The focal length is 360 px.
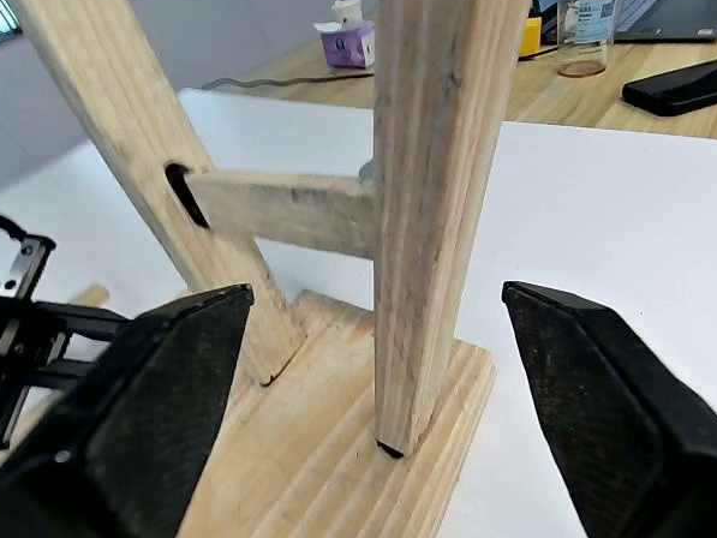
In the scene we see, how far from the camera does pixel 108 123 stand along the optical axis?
0.433ft

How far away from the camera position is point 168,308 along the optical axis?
0.250ft

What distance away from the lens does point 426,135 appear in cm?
7.3

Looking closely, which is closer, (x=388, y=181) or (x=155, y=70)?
(x=388, y=181)

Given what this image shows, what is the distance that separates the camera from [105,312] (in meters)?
0.220

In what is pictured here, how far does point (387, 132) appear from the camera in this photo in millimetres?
78

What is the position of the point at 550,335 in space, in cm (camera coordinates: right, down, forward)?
(4.1, 1.4, 7.6)

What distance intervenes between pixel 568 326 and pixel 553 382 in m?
0.014

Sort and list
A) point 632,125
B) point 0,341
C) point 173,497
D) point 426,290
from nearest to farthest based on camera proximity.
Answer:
point 173,497, point 426,290, point 0,341, point 632,125

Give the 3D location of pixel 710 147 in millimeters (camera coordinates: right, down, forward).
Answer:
(304, -105, 303)

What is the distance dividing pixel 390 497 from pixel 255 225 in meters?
0.128

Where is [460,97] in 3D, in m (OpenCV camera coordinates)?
(0.019, -0.031, 0.067)

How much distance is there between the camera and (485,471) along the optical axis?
176 millimetres

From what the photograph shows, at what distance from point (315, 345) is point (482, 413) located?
10.5cm

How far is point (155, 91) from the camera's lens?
0.140 meters

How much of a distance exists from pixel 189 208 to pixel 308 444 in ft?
0.411

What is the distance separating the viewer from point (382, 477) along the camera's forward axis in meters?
0.160

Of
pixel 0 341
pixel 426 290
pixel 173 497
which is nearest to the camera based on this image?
pixel 173 497

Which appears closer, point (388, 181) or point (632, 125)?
point (388, 181)

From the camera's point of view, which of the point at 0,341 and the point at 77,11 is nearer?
the point at 77,11

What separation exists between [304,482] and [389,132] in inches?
6.33

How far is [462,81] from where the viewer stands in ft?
0.216

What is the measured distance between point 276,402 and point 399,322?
0.126 m
